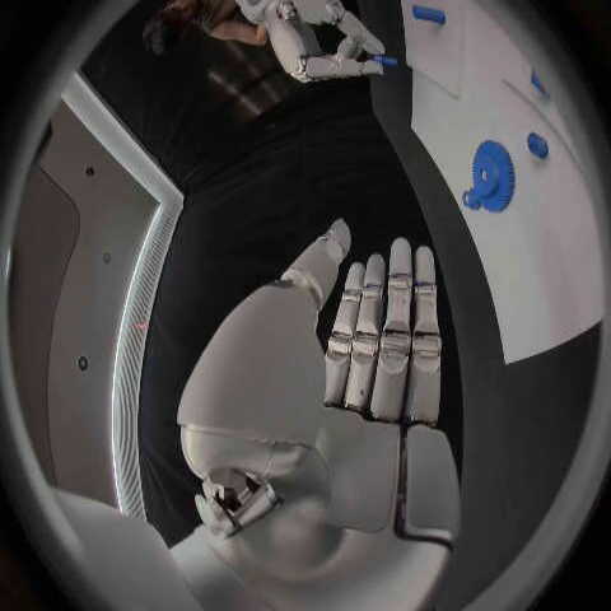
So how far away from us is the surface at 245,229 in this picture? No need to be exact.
Its depth is about 89 centimeters.
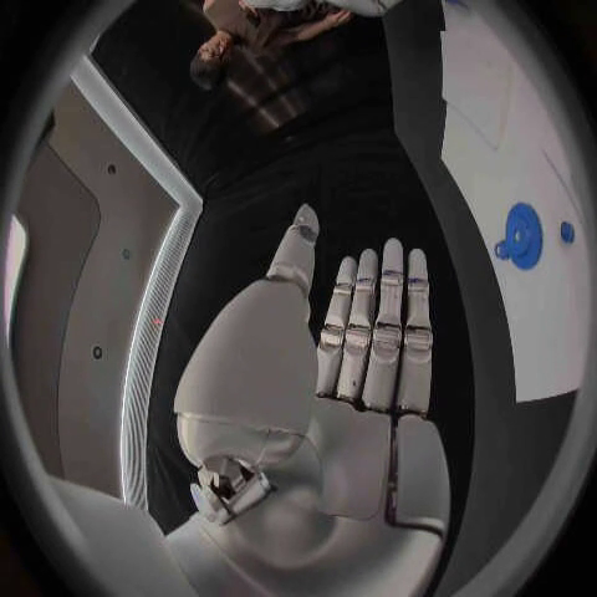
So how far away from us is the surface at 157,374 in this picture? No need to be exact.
Its depth is about 111 centimeters.
